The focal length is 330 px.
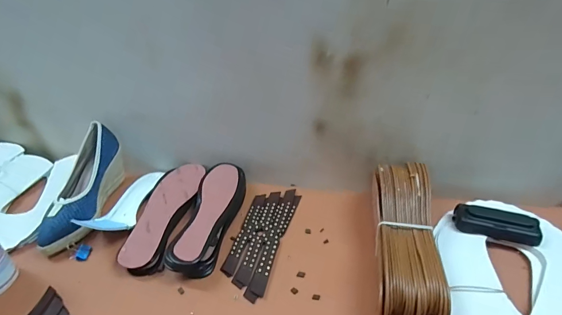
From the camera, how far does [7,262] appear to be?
45.5cm

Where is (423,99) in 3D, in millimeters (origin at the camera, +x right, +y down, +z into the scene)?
(219, -89, 526)

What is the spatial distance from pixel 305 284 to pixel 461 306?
0.195 meters

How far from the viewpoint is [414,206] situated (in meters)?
0.485

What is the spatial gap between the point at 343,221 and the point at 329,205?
0.137 ft

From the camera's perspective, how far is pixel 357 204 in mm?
587

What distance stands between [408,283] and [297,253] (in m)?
0.164

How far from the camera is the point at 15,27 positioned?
2.266ft

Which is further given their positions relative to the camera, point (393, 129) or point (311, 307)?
point (393, 129)

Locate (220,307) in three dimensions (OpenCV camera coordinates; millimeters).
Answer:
(-81, 203, 433)

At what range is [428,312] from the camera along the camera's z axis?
1.291 ft

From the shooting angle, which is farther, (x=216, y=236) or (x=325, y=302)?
(x=216, y=236)

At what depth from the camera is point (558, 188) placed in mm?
573

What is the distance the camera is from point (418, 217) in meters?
0.476

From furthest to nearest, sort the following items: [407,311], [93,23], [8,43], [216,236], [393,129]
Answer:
[93,23]
[8,43]
[393,129]
[216,236]
[407,311]

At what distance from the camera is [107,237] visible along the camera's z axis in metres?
0.536

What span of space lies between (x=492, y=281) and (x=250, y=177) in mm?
428

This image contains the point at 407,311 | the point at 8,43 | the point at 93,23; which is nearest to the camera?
the point at 407,311

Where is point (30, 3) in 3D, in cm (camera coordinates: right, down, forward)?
(-55.4, -34.1, 69.9)

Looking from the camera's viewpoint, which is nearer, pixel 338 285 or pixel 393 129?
pixel 338 285

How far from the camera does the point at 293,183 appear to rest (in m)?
0.661

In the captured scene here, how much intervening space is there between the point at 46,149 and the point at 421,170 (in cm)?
76.9

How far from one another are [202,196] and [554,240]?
0.520m
